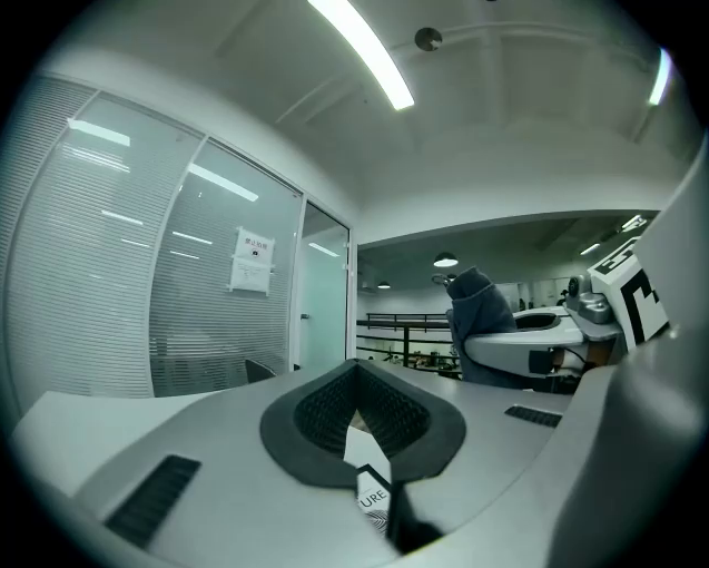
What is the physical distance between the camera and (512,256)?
12.088 ft

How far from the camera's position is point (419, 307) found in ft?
18.021

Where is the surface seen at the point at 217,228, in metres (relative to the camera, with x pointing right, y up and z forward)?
(-1.048, 0.419, 1.050)

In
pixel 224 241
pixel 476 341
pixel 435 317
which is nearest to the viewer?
pixel 476 341

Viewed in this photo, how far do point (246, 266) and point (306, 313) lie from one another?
173.9 cm

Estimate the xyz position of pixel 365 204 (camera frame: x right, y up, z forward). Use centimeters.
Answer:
(19.6, 140.8, 280.6)

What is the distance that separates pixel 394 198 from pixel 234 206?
225.4 centimetres

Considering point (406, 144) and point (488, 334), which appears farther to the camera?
point (406, 144)

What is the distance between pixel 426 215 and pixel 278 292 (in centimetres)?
214.5

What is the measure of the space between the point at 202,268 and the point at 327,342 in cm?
201.4

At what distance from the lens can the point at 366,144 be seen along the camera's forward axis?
2318mm

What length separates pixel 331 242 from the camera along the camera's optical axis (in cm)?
251.3

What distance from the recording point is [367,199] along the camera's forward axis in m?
2.792

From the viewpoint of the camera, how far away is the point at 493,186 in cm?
167.8

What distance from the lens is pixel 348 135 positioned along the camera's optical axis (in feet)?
7.063

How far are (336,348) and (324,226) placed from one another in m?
1.805

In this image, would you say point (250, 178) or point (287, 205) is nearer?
point (250, 178)

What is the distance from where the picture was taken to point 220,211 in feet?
3.483

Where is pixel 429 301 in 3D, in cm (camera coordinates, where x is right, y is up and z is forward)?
(247.5, -57.9, 532.2)

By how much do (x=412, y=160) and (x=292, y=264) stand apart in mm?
2572

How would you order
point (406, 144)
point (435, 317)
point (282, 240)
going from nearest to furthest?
point (282, 240) < point (406, 144) < point (435, 317)

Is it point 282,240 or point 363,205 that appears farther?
point 363,205

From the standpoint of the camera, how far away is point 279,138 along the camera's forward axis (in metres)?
1.484
